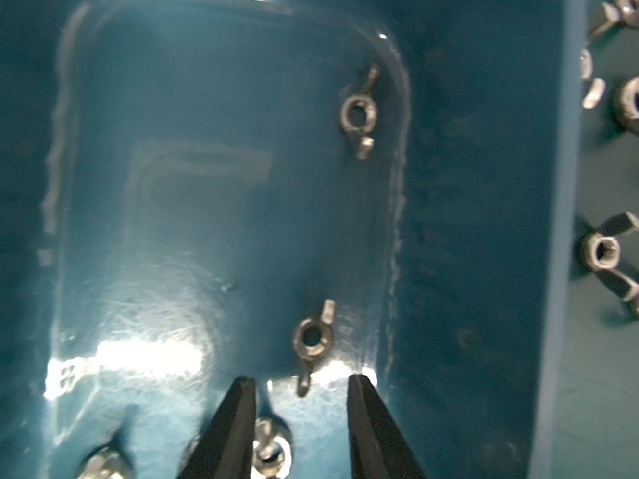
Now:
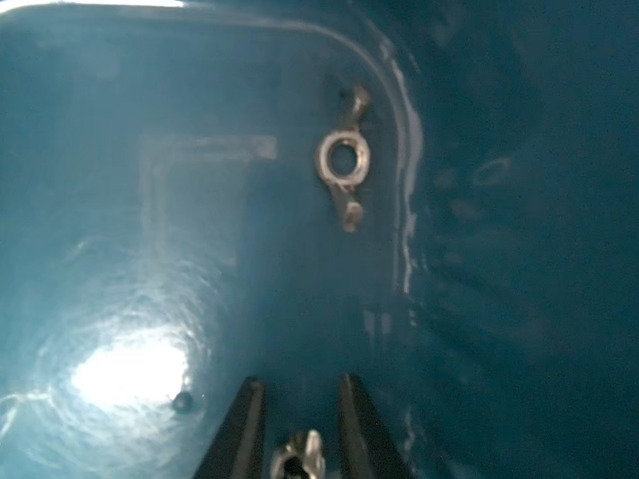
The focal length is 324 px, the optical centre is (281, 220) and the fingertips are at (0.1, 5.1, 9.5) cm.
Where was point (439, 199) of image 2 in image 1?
[422, 149]
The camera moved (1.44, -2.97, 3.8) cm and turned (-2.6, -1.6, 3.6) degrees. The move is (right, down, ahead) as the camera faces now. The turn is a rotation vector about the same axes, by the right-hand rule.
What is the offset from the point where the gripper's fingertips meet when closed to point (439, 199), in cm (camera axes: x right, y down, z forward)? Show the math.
Match in image 1: (422, 149)
Lens distortion: small, but non-square pixels can throw off triangulation
Estimated depth ≈ 9.1 cm
Right of the camera = (x - centre x) · depth / focal length = (439 - 281) · 9.1 / 324 = 4.4 cm
Down from the camera = (y - centre y) · depth / focal length = (199 - 220) · 9.1 / 324 = -0.6 cm
Offset = (right, down, depth) - fingertips = (4.4, -0.6, 9.1) - (0.1, 5.1, 9.5) = (4.3, -5.7, -0.4) cm
Is that point where the fingertips would close? no
